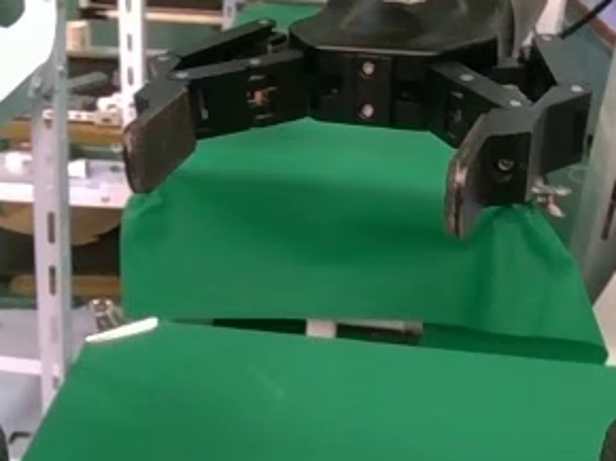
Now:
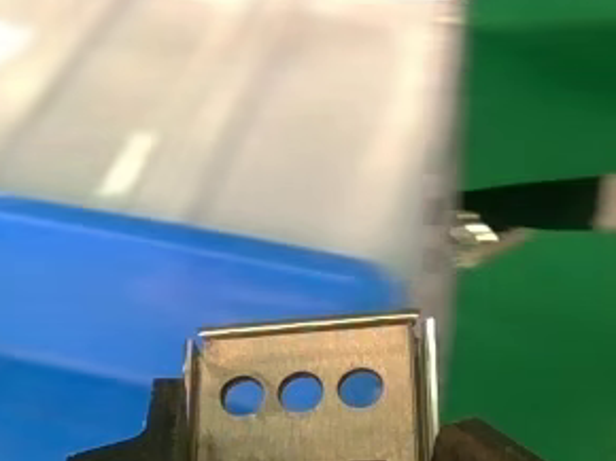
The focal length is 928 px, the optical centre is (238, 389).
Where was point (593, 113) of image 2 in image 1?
[285, 259]
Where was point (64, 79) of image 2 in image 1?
out of view
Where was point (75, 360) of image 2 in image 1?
out of view
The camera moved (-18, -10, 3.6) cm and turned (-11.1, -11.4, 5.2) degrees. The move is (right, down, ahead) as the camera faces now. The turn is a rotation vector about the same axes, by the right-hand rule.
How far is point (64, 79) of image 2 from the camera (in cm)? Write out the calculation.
Match in image 1: out of view, so can't triangulate
Depth by eye ≈ 54.8 cm
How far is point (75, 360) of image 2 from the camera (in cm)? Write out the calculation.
Match in image 1: out of view, so can't triangulate
Depth by eye ≈ 37.1 cm
